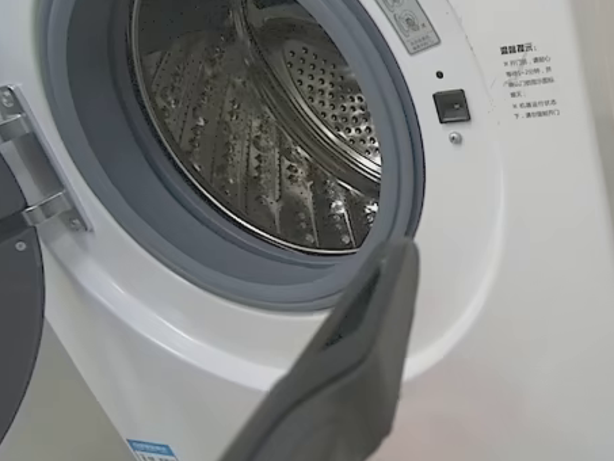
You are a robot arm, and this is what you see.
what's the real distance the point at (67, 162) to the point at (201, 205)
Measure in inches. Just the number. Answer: 4.5
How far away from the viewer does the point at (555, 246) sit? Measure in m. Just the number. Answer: 0.403
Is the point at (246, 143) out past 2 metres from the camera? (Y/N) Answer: N
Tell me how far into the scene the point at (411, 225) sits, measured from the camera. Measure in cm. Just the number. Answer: 48.6
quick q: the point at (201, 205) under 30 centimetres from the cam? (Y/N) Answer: N
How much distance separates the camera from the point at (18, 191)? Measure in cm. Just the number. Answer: 64.4
